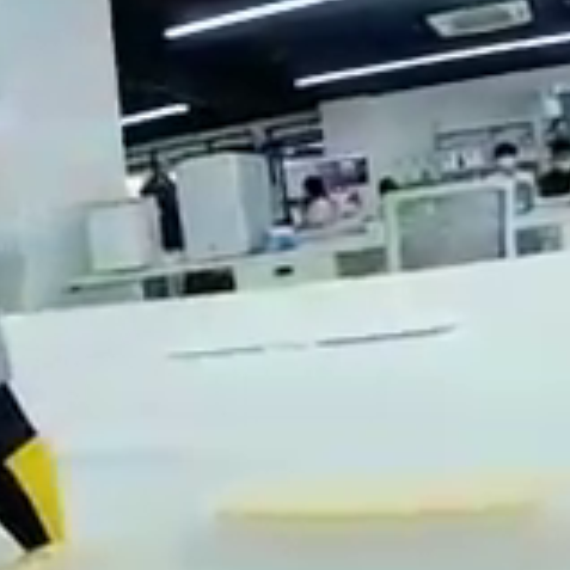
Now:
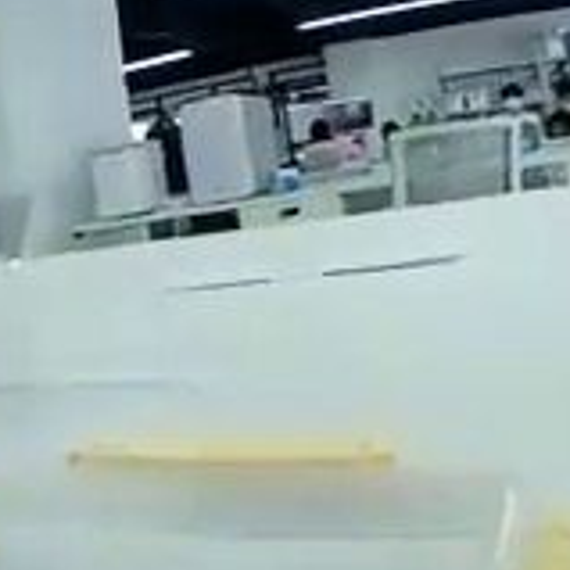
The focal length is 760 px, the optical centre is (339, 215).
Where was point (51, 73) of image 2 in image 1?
[49, 126]
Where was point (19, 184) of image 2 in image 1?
[16, 237]
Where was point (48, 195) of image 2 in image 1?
[44, 248]
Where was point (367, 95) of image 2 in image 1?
[362, 151]
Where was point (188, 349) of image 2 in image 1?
[187, 419]
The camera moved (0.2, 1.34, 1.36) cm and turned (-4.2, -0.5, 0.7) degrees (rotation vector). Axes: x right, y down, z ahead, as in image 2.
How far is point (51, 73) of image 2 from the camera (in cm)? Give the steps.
Match in image 1: (49, 126)
Lens distortion: too large to triangulate
Depth by eye ~ 332.6 cm
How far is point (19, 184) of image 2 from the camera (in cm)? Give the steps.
Match in image 1: (16, 237)
Lens distortion: too large to triangulate
Depth by eye ~ 303.7 cm
